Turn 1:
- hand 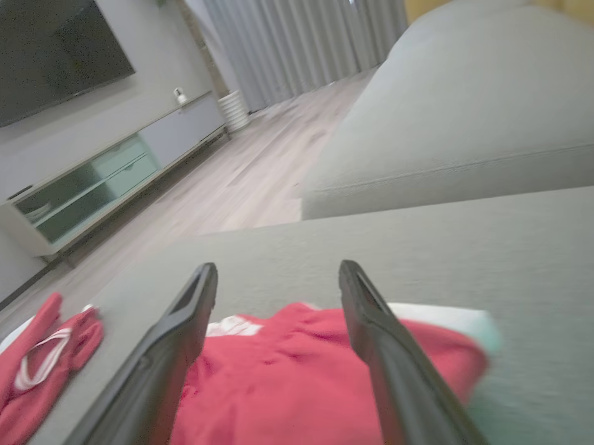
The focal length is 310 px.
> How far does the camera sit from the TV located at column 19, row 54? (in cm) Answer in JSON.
{"answer_cm": 185}
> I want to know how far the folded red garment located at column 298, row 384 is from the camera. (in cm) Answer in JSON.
{"answer_cm": 11}
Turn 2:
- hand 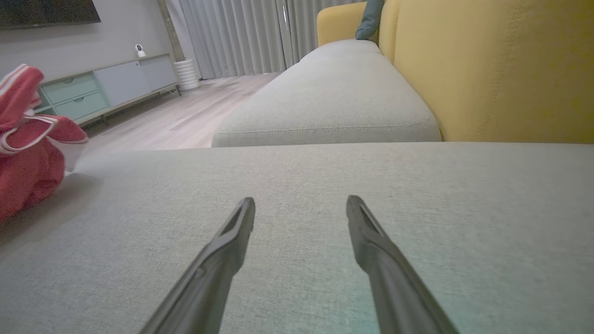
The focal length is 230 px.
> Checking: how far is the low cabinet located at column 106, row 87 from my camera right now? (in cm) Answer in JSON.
{"answer_cm": 202}
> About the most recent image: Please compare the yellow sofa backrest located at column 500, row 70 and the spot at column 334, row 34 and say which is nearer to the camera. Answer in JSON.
{"answer": "yellow sofa backrest located at column 500, row 70"}
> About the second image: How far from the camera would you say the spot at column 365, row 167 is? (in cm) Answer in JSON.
{"answer_cm": 26}
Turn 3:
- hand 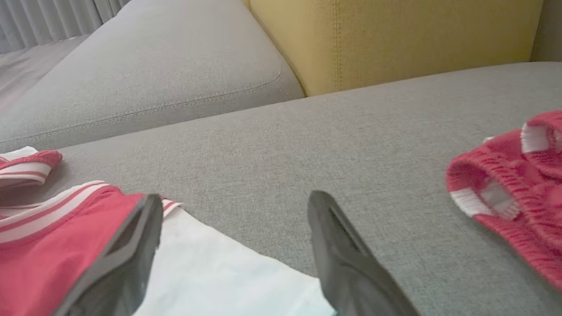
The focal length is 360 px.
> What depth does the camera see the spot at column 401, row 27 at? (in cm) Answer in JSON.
{"answer_cm": 50}
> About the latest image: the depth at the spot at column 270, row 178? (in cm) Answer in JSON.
{"answer_cm": 26}
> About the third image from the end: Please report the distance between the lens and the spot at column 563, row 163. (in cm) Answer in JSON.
{"answer_cm": 38}
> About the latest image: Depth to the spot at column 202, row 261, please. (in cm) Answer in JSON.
{"answer_cm": 20}
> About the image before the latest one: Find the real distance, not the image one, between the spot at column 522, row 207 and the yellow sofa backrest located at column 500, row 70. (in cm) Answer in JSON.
{"answer_cm": 30}
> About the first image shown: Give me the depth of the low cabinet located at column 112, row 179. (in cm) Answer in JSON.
{"answer_cm": 209}
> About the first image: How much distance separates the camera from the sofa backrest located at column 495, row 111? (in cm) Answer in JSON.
{"answer_cm": 46}
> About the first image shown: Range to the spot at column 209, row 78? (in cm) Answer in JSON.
{"answer_cm": 342}
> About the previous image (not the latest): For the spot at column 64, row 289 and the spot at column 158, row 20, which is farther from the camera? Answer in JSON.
{"answer": "spot at column 158, row 20"}
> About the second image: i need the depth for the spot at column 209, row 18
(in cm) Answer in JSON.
{"answer_cm": 324}
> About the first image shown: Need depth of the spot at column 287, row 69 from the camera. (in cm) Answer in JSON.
{"answer_cm": 365}
